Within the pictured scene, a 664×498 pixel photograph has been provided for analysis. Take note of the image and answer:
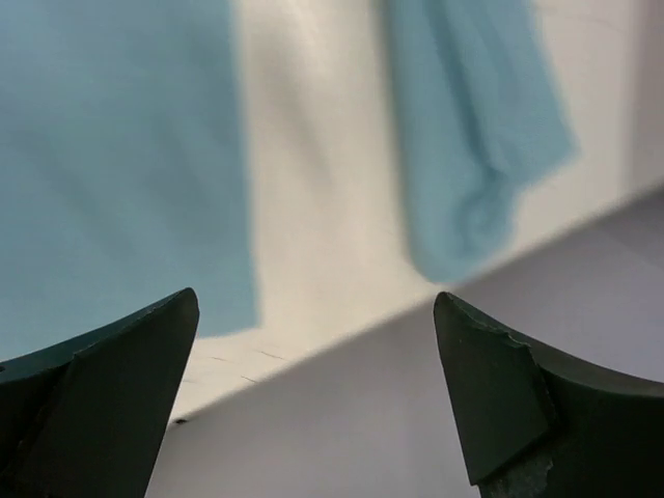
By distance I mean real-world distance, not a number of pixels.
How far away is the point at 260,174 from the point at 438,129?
0.10m

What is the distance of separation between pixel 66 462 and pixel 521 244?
0.28 m

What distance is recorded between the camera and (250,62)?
0.18 m

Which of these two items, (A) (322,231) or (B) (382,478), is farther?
(B) (382,478)

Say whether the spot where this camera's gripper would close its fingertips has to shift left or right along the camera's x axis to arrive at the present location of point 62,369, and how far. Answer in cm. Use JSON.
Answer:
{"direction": "left", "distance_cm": 4.5}

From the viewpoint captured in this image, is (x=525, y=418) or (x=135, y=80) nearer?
(x=525, y=418)

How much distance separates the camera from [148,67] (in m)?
0.18

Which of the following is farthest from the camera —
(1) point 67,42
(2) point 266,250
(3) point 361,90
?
(2) point 266,250

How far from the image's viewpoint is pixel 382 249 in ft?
0.86

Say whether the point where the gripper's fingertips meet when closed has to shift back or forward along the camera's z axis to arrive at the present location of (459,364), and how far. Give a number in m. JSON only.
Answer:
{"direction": "back", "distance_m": 0.028}

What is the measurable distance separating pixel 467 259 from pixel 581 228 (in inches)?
3.52

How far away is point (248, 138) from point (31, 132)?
0.320 feet

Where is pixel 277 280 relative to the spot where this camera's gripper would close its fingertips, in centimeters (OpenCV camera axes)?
(-2.9, 0.2, 11.0)

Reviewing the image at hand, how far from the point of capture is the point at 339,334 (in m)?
0.30

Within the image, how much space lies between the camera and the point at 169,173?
0.682 ft

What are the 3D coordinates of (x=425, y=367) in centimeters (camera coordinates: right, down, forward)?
(7.7, 9.7, 33.2)

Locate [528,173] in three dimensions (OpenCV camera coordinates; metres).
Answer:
(0.123, -0.048, 0.252)

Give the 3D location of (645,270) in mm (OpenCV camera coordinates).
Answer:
(249, 16, 316)

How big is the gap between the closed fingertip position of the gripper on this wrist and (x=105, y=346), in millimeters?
75

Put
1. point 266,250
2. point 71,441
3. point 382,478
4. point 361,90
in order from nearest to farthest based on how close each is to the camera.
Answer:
point 71,441
point 361,90
point 266,250
point 382,478

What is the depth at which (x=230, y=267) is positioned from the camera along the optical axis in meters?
0.25

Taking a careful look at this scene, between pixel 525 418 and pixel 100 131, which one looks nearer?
pixel 525 418

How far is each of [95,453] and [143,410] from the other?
0.070ft

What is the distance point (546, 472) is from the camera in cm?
7.2

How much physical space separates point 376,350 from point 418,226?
122 millimetres

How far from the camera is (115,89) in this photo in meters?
0.18

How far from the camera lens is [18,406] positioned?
6.4 cm
